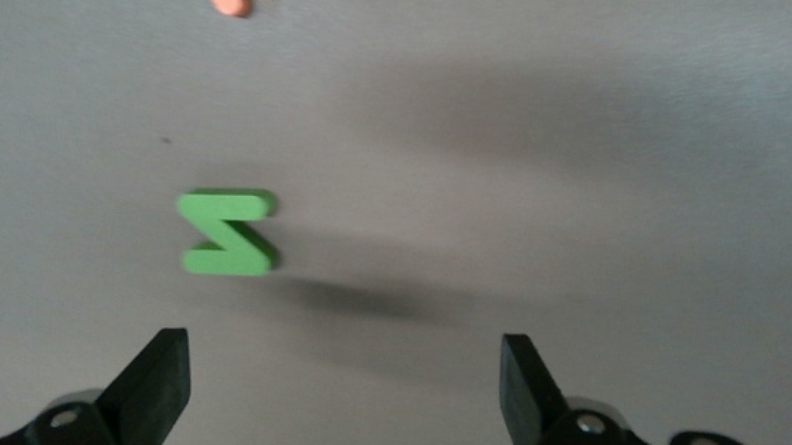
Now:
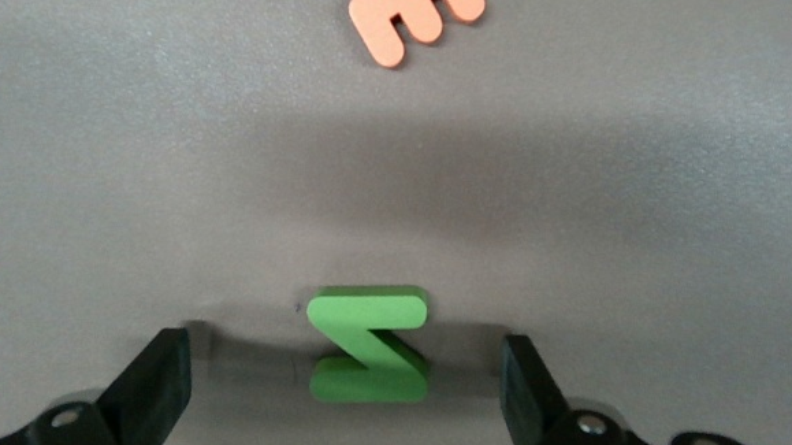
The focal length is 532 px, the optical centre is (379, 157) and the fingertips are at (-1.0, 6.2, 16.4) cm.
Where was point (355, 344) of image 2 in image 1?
[214, 231]
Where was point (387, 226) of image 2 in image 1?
[239, 141]
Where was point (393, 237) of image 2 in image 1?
[244, 150]
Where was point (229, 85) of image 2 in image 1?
[116, 28]
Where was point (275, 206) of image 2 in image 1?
[155, 123]
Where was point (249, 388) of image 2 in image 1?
[141, 261]
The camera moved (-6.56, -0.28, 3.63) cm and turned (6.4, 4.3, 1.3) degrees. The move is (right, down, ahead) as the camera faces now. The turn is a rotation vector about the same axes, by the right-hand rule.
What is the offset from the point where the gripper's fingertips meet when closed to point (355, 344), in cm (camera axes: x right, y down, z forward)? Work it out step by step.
Same point in image 1: (214, 231)
Lens distortion: small
Without the rotation = (214, 231) rotated by (-6.4, -4.3, -1.3) degrees = (167, 300)
Parallax in x = 167 − 355 = -188 px
Pixels from centre = 167 − 379 = -212 px
Depth = (focal length × move right − pixels from centre × move ahead) / parallax = (532 × (-6.56) − (-212) × 3.63) / (-188) = (-3489.92 − (-769.56)) / (-188) = -2720.36 / (-188) = 14.5 cm
Right of the camera = (x − centre x) × depth / focal length = (355 − 379) × 14.5 / 532 = -0.7 cm
Down from the camera = (y − centre y) × depth / focal length = (344 − 157) × 14.5 / 532 = 5.1 cm
From the fingertips = (right, down, depth) − fingertips = (-0.7, 5.1, 14.5) − (-1.0, 6.2, 16.4) = (0.3, -1.1, -1.9) cm
Between the fingers? maybe
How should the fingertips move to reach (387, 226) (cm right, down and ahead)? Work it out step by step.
Same point in image 1: (239, 141)
Lens distortion: small
Without the rotation = (239, 141) rotated by (-6.4, -4.3, -1.3) degrees = (195, 205)
Parallax in x = 195 − 387 = -192 px
Pixels from centre = 195 − 379 = -184 px
Depth = (focal length × move right − pixels from centre × move ahead) / parallax = (532 × (-6.56) − (-184) × 3.63) / (-192) = (-3489.92 − (-667.92)) / (-192) = -2822 / (-192) = 14.7 cm
Right of the camera = (x − centre x) × depth / focal length = (387 − 379) × 14.7 / 532 = 0.2 cm
Down from the camera = (y − centre y) × depth / focal length = (226 − 157) × 14.7 / 532 = 1.9 cm
From the fingertips = (right, down, depth) − fingertips = (0.2, 1.9, 14.7) − (-1.0, 6.2, 16.4) = (1.2, -4.3, -1.7) cm
Between the fingers? no
